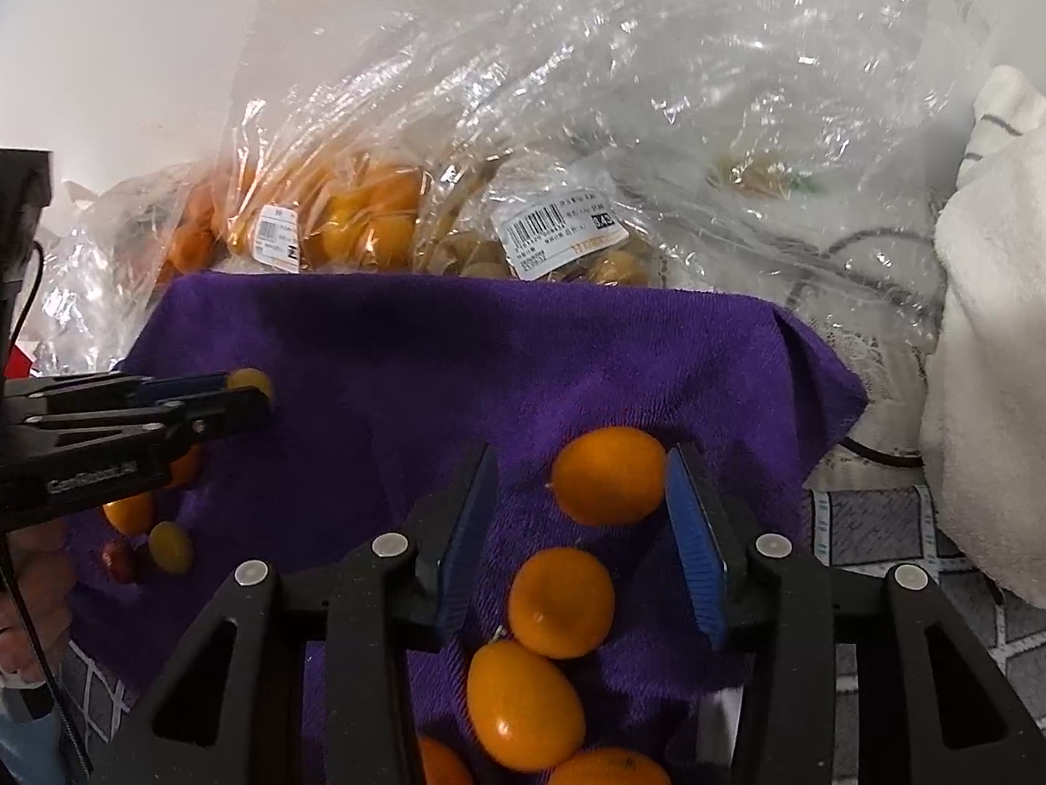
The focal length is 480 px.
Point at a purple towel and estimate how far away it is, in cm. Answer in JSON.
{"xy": [388, 370], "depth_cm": 19.2}
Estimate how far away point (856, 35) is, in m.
0.16
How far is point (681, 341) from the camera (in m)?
0.16
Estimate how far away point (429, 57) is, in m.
0.22
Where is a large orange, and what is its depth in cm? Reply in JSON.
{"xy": [608, 478], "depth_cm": 13.5}
